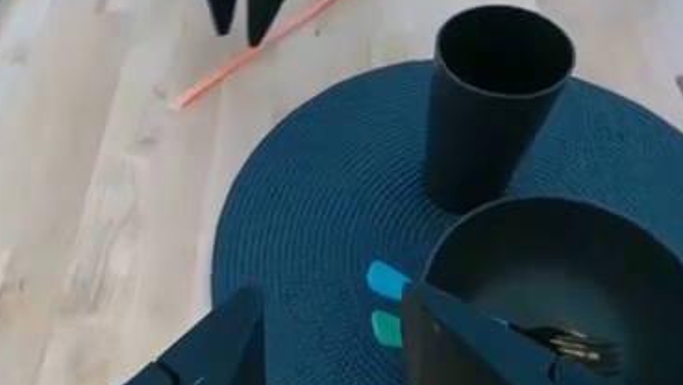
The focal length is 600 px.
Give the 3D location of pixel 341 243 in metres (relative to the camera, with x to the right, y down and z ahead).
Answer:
(-0.001, 0.036, 0.430)

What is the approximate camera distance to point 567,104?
1.646ft

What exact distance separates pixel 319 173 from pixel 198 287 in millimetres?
127

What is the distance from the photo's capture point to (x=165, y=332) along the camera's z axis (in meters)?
0.392

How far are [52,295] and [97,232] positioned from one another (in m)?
0.056

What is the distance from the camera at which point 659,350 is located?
0.350 meters

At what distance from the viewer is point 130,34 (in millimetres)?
554

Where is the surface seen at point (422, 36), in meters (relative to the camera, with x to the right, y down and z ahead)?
(0.071, -0.141, 0.552)

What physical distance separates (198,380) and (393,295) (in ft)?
0.815

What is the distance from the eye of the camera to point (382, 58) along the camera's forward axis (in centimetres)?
53.7

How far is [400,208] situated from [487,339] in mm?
365

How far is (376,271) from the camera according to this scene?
0.310 m

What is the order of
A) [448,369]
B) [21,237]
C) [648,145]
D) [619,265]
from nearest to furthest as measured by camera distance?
[448,369] < [619,265] < [21,237] < [648,145]

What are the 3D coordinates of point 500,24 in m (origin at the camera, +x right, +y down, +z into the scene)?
(0.095, -0.101, 0.376)

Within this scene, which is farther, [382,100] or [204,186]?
[382,100]

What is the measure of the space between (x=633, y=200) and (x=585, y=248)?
0.342ft

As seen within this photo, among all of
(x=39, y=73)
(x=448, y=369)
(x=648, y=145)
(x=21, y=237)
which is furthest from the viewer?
(x=39, y=73)

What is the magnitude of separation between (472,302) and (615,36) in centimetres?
30.7

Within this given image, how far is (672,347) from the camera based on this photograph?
34.3cm

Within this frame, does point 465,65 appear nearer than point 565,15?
Yes

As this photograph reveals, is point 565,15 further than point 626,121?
Yes

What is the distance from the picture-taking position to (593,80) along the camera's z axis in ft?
1.713

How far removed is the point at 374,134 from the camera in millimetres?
484
